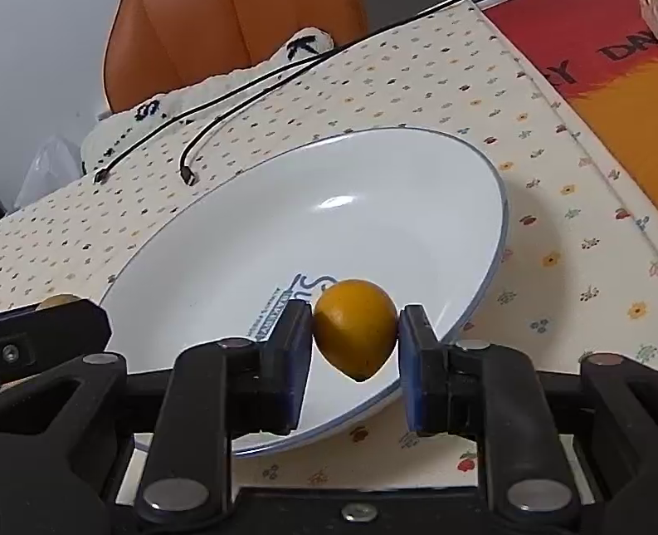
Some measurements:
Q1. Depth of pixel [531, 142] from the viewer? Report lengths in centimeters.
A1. 32.3 cm.

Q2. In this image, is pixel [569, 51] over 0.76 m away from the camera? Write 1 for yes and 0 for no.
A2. 0

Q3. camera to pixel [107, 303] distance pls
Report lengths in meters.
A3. 0.308 m.

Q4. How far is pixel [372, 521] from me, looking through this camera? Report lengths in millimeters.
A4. 59 mm.

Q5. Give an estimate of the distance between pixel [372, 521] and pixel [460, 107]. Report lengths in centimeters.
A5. 37.1 cm.

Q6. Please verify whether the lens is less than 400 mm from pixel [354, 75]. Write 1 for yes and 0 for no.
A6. 0

